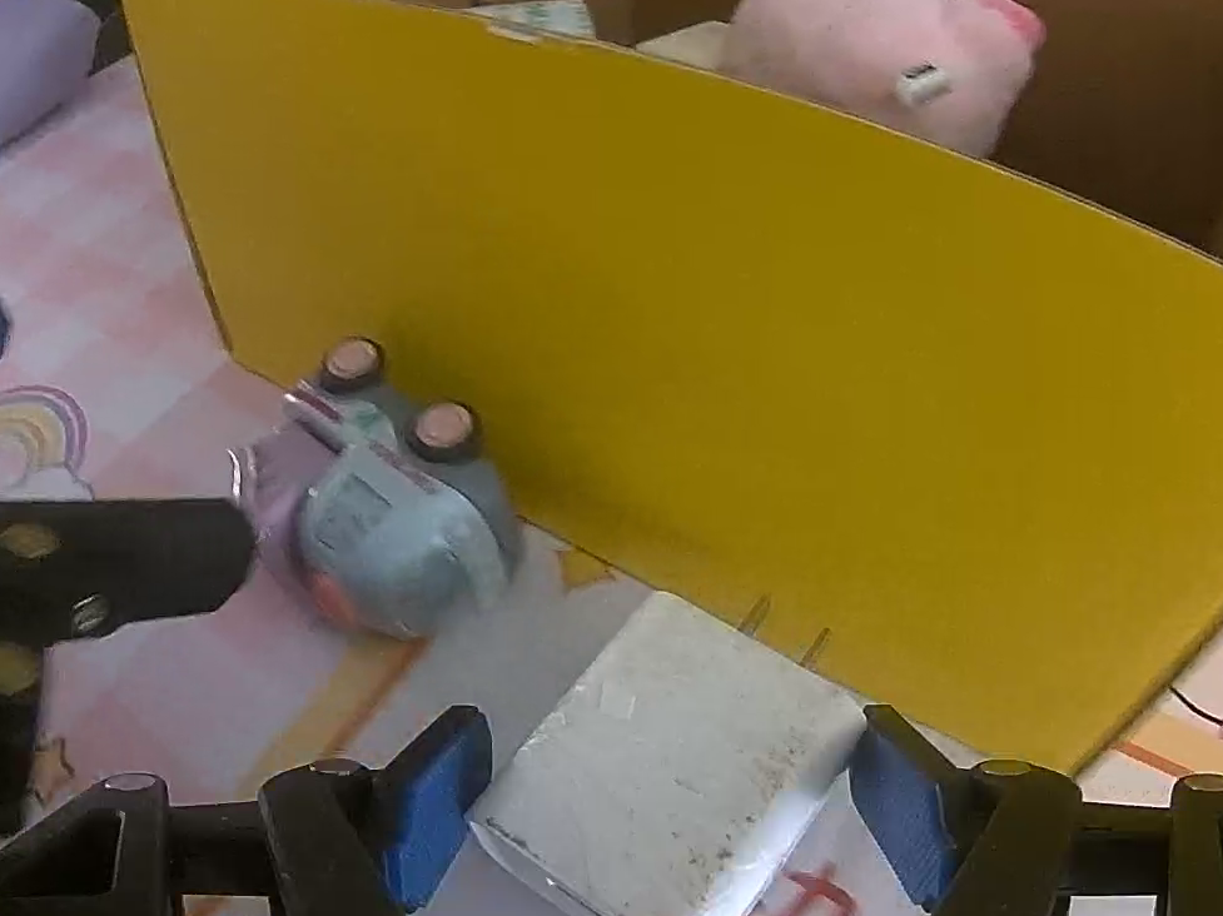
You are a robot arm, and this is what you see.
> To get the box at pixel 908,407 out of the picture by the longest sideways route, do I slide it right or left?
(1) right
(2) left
2
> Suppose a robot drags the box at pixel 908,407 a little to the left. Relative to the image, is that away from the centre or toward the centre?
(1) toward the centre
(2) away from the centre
1
